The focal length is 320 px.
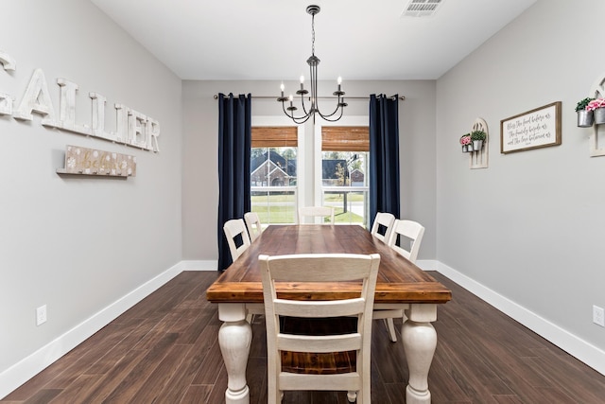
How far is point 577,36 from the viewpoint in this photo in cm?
224

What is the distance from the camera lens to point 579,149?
88.3 inches

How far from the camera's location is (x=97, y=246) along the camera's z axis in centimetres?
269

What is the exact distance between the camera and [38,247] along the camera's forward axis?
209 centimetres

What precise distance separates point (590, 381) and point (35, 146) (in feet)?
12.3

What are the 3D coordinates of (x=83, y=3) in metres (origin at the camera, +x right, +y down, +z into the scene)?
(-1.72, -1.56, 2.53)

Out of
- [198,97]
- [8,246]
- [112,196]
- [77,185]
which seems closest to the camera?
[8,246]

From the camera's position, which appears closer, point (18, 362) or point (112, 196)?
point (18, 362)

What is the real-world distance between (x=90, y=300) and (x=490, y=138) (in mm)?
3989

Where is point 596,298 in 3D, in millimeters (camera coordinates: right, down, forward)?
(1948, 640, 2133)

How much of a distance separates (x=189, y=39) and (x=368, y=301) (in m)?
3.19

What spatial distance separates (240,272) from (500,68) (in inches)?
125

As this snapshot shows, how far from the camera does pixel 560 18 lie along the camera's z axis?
239 centimetres

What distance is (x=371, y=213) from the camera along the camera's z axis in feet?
14.6

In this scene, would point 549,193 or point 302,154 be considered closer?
point 549,193

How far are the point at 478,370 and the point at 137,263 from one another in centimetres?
314

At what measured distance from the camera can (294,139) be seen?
4535 mm

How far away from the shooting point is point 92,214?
8.59 feet

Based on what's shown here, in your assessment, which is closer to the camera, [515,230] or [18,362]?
[18,362]

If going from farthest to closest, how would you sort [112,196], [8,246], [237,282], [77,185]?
[112,196] → [77,185] → [8,246] → [237,282]

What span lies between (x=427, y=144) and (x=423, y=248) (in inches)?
58.1

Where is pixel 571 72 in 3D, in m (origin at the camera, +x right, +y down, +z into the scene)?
(1.92, -0.93, 2.30)

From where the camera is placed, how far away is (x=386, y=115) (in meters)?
4.35
